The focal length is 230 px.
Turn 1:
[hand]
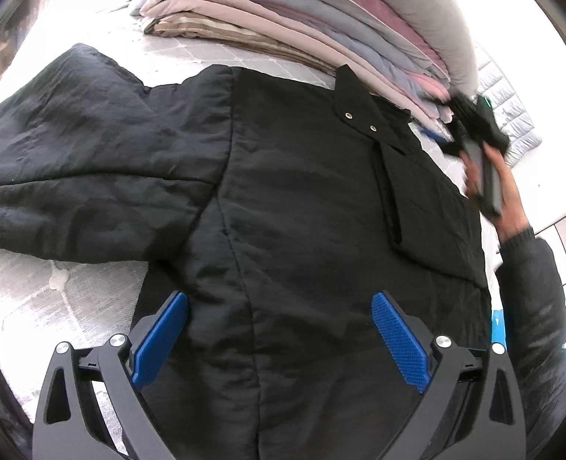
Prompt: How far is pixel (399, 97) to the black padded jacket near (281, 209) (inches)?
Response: Looks like 20.7 inches.

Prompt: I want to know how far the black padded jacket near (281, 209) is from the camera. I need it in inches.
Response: About 6.3 inches.

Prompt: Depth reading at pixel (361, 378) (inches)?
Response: I'd say 5.9 inches.

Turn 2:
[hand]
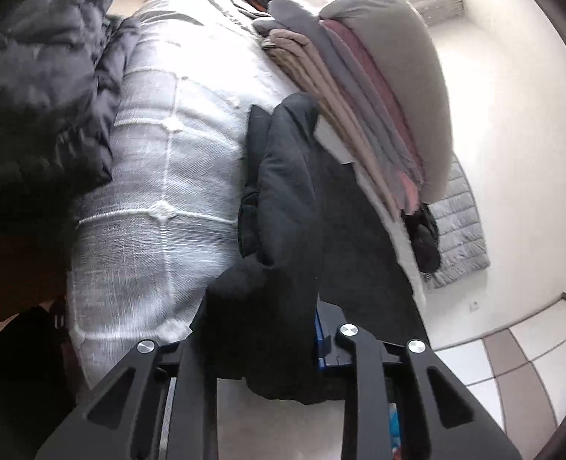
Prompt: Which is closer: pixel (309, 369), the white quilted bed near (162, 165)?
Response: Looks like pixel (309, 369).

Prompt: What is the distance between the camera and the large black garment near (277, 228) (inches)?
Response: About 4.4 inches from the camera.

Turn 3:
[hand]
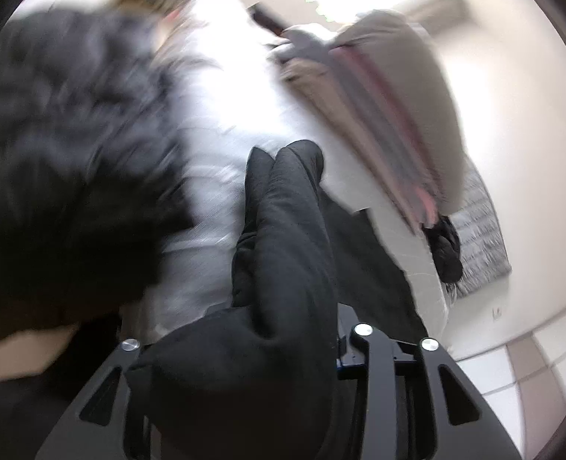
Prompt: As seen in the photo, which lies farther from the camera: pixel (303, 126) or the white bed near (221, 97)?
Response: Probably pixel (303, 126).

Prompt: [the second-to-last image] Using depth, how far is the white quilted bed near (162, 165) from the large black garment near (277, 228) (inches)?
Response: Around 3.4 inches.

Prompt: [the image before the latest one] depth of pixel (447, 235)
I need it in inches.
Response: Around 52.9 inches.

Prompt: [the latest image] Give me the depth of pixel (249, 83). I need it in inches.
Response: Maybe 13.7 inches.

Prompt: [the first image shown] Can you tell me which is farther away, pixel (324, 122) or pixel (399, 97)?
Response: Pixel (399, 97).

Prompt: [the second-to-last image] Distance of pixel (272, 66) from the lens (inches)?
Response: Roughly 16.8 inches.

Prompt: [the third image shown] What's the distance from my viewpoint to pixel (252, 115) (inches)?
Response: Close to 11.7 inches.

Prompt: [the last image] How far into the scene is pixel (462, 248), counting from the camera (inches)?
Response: I'd say 50.4 inches.

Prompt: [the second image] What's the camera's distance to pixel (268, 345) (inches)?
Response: Maybe 3.4 inches.

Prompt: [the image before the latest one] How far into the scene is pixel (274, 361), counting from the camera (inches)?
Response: That's 3.4 inches.

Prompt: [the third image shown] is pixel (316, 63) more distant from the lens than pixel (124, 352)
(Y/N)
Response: Y.

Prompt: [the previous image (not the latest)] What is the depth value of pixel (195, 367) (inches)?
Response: It's roughly 2.4 inches from the lens.

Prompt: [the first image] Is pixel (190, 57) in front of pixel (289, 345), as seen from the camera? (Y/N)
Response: N.

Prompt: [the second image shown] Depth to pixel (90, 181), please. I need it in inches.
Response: Roughly 2.8 inches.

